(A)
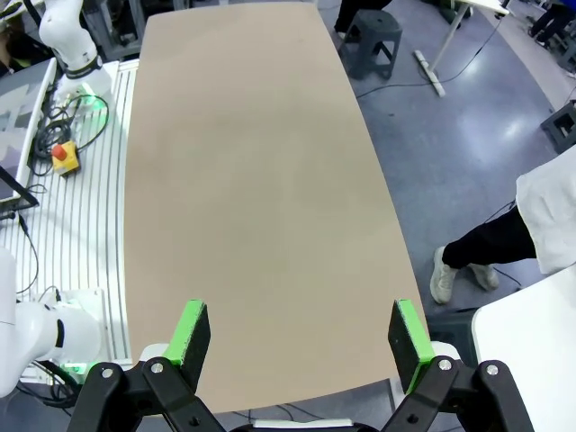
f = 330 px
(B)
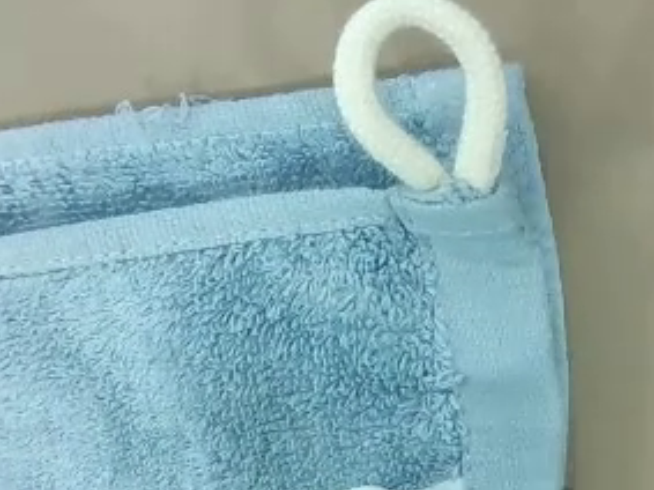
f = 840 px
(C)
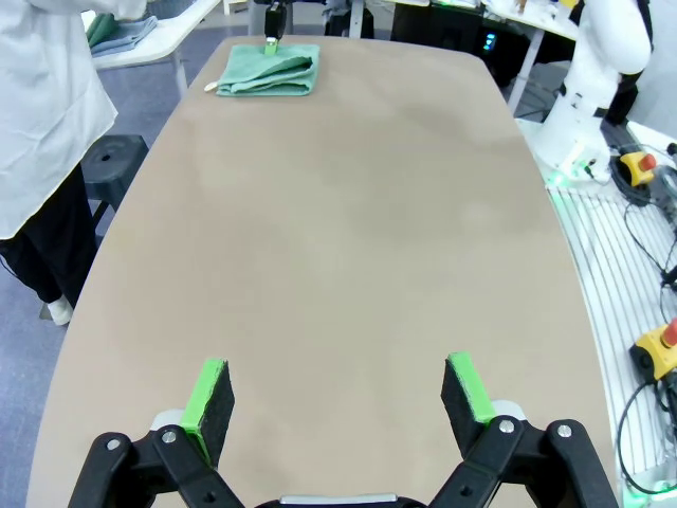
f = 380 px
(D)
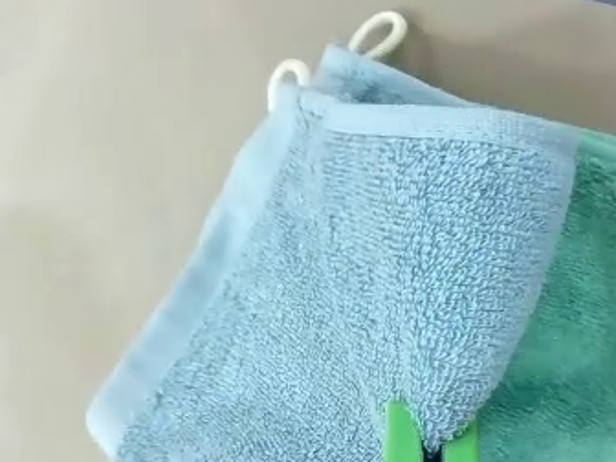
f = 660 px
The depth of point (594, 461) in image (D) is 22 cm.
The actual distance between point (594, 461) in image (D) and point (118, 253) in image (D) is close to 31 cm.
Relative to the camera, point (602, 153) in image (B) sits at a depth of 14 cm.
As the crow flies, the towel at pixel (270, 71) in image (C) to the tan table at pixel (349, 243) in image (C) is 38 cm.
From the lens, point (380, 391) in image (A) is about 138 cm away.
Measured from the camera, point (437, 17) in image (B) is 12 cm away.
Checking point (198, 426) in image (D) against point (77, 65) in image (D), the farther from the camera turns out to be point (77, 65) in image (D).
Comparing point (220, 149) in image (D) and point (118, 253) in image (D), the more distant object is point (118, 253) in image (D).
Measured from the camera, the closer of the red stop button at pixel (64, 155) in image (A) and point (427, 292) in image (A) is the red stop button at pixel (64, 155) in image (A).
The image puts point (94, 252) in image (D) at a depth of 44 cm.
